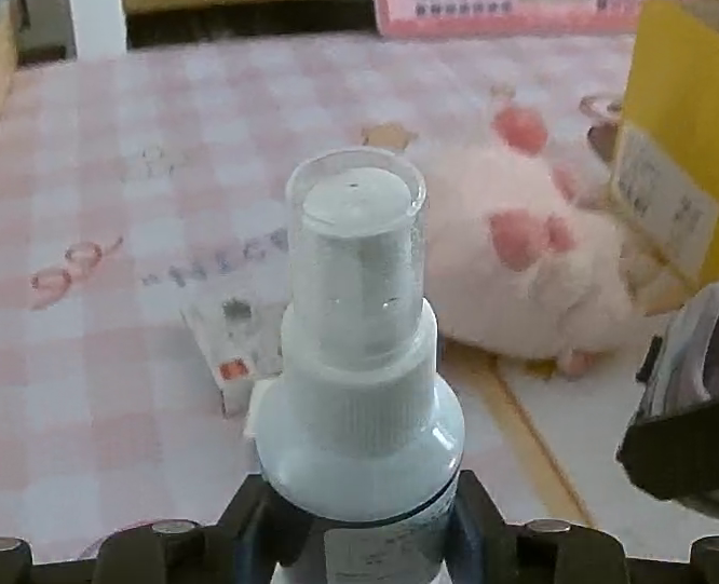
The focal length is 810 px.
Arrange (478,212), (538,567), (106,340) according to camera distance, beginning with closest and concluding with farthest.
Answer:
(538,567) → (478,212) → (106,340)

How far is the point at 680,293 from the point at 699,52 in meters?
0.115

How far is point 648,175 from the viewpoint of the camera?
0.395m

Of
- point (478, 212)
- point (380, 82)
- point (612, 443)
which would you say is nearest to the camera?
point (478, 212)

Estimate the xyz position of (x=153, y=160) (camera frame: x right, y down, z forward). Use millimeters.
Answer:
(-121, -77, 459)

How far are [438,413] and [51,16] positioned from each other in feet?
2.056

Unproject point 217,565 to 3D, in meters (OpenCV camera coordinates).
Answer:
(-0.018, 0.035, 0.099)

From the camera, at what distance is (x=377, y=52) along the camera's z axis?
0.599 metres

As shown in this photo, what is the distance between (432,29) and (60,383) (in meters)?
0.435

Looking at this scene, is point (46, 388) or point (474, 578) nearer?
point (474, 578)

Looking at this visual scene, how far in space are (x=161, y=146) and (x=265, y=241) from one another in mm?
125

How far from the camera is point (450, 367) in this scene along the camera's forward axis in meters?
0.328

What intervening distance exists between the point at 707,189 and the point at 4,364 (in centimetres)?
32.2

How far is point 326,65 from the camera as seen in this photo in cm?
57.7

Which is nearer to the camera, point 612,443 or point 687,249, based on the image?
point 612,443

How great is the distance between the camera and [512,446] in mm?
295

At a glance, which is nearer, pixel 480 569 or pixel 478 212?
pixel 480 569

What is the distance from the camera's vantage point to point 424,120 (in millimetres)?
509

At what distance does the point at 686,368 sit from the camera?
0.166 meters

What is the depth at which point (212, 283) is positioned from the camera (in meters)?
0.368

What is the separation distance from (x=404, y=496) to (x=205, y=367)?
224 millimetres

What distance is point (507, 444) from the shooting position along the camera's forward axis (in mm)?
295

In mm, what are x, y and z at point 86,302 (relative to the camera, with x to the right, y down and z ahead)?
(-125, 5, 355)
